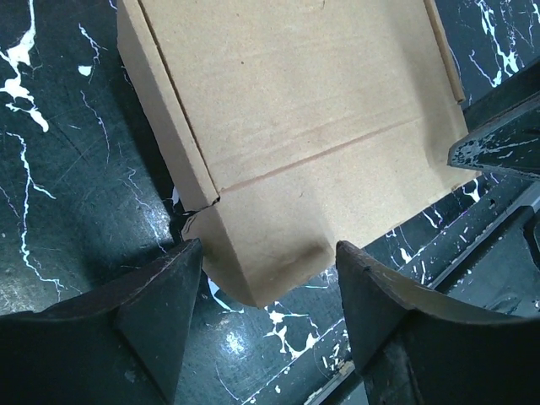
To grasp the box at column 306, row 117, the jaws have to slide right.
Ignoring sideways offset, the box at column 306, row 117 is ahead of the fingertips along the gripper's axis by 0.051 m.
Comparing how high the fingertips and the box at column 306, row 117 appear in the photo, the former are lower.
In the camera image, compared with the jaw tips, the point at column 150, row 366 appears lower.
